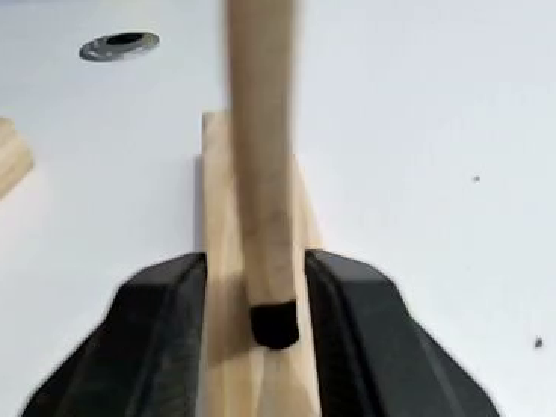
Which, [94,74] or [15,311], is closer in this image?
[15,311]

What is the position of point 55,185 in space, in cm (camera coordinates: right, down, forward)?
(-10.4, -1.1, 20.7)

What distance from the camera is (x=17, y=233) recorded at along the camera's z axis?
0.588ft

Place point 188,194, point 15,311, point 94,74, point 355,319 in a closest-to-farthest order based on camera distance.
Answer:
point 355,319 < point 15,311 < point 188,194 < point 94,74

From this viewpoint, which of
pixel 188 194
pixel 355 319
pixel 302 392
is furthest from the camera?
pixel 188 194

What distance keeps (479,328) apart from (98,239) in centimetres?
13.6

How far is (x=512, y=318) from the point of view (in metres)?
0.138

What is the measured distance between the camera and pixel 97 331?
0.067 m

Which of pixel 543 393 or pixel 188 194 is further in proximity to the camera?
pixel 188 194

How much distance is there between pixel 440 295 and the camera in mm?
145

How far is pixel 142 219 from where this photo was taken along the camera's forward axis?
18.3cm

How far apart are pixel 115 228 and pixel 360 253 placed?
0.096 meters

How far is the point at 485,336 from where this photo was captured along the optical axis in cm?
13.3

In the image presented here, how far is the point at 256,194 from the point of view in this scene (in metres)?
0.090

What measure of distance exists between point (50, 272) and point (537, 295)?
16.2cm

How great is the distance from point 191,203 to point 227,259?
5.4cm

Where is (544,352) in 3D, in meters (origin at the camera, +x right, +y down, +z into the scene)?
(0.072, 0.039, 0.128)

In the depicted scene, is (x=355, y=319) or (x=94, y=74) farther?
(x=94, y=74)

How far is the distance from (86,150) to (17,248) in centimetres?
7.4

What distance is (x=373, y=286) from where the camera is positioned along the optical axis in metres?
0.077

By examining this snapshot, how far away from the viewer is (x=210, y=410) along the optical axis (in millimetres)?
104

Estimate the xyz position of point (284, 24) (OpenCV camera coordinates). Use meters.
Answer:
(0.001, -0.027, 0.072)

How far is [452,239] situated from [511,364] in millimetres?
52
